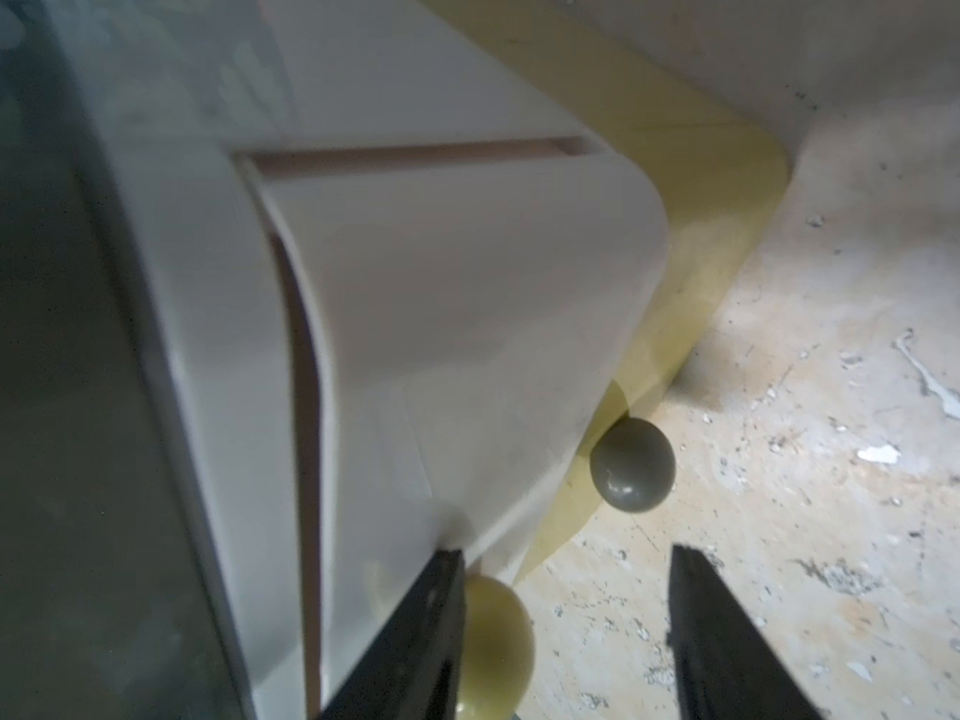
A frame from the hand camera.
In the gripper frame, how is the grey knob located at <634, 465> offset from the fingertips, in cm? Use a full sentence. In the end effector's frame, the offset from the fingertips to the grey knob located at <634, 465> is 2.5 cm right, 2.3 cm down and 5.2 cm forward.
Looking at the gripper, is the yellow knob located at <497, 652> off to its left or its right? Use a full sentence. The side of the gripper that the yellow knob located at <497, 652> is on is the left.
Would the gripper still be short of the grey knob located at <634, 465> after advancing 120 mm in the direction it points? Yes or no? no
